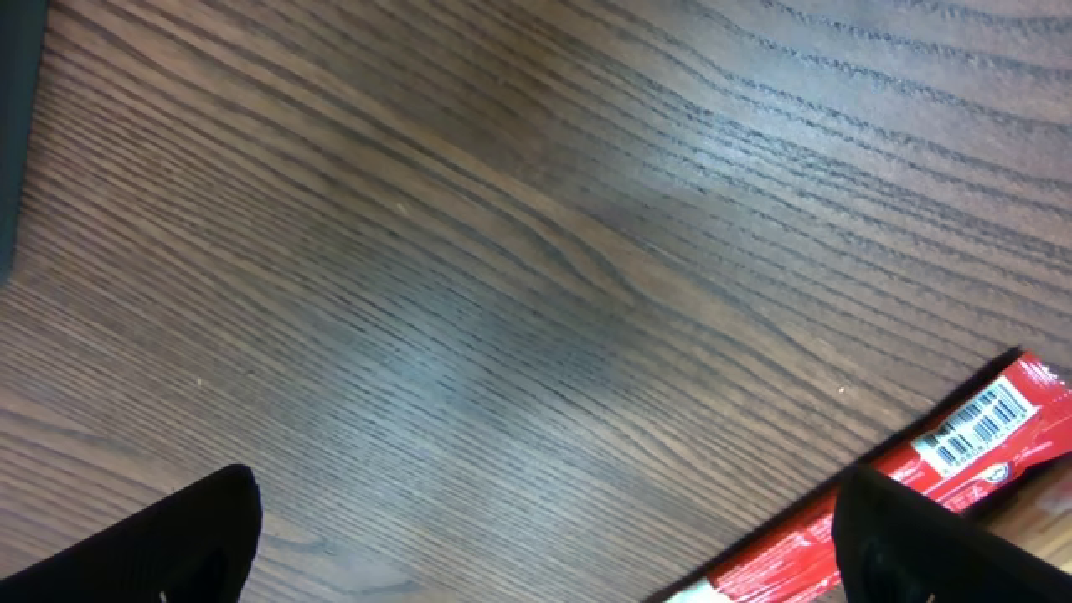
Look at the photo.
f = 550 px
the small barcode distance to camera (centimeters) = 17
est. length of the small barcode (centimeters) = 3
